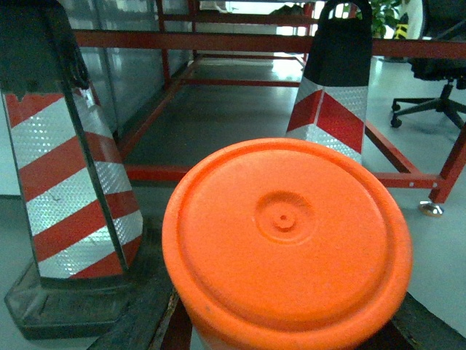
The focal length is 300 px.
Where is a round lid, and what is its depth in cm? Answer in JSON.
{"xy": [287, 243], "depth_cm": 6.3}
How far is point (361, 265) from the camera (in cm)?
6.1
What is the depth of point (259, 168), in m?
0.067
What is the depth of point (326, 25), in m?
0.552
